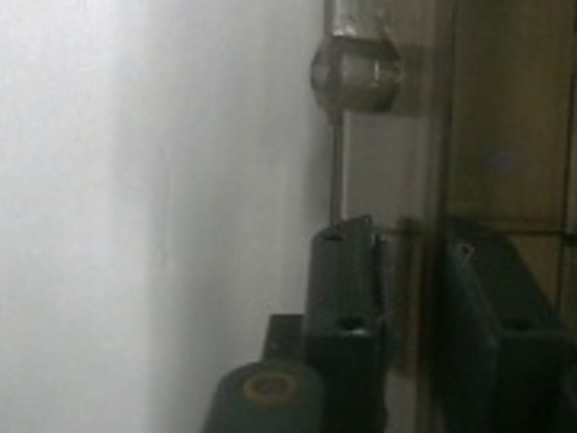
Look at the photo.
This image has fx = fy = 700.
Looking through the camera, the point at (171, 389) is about 15.1 centimetres away.
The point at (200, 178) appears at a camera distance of 15.1 centimetres.
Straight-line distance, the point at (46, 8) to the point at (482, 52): 9.2 centimetres.
